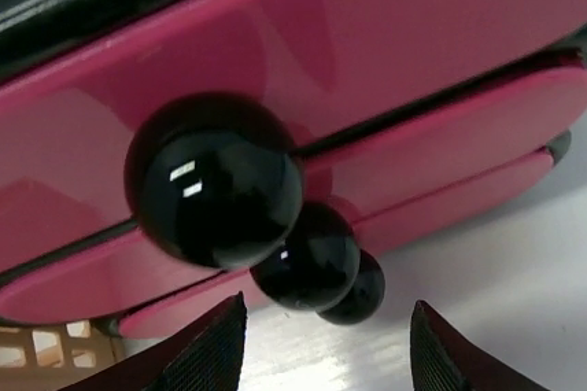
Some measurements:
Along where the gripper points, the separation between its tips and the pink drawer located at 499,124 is 1.2 inches.
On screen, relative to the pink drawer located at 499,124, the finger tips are lower.
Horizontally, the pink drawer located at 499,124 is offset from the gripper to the right.
